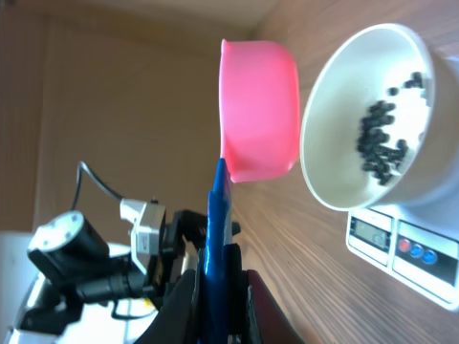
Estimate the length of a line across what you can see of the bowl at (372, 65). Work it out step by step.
Real size ≈ 14.8 cm
Opposite edges: (382, 24), (382, 203)
Apparent size = 203 − 24 = 179 px
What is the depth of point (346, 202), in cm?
30.1
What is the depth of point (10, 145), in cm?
95.4
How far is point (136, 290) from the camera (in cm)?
36.4
